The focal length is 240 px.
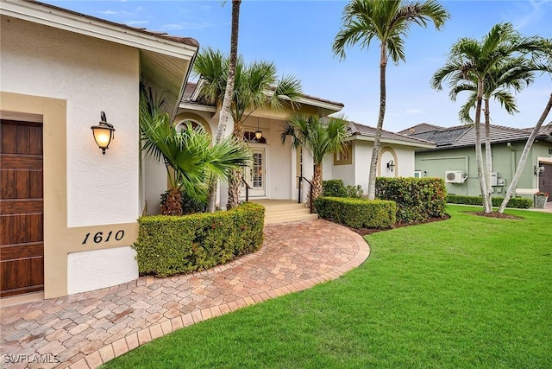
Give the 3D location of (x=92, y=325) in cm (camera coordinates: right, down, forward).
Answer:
(-232, 178, 302)

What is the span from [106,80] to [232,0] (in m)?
3.66

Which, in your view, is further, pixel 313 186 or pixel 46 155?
pixel 313 186

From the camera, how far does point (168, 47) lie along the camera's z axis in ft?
14.2

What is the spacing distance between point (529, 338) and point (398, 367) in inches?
68.0

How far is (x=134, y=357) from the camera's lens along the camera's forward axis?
244 centimetres

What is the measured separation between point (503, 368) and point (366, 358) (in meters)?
1.25

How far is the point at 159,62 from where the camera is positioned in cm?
492

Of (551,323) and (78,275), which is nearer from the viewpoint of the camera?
(551,323)

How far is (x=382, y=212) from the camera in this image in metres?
8.41

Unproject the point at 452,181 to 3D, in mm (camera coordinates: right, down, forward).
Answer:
(13045, -191, 17641)

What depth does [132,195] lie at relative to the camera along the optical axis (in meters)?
4.31

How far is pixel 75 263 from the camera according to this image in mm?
3879

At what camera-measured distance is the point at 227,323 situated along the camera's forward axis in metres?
2.99

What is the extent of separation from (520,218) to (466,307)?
10826 millimetres

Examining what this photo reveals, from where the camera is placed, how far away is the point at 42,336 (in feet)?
9.21

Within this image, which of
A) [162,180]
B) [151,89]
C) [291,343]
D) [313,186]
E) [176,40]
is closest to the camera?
[291,343]

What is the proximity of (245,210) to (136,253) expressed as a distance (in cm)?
238

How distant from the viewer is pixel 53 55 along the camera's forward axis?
3736 millimetres

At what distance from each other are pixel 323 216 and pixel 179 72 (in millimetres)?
7187

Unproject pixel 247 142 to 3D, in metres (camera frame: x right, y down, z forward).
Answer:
(-1.32, -1.99, 11.23)

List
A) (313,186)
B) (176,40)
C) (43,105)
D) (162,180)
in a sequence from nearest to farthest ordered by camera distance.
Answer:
(43,105)
(176,40)
(162,180)
(313,186)

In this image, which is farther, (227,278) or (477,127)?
(477,127)
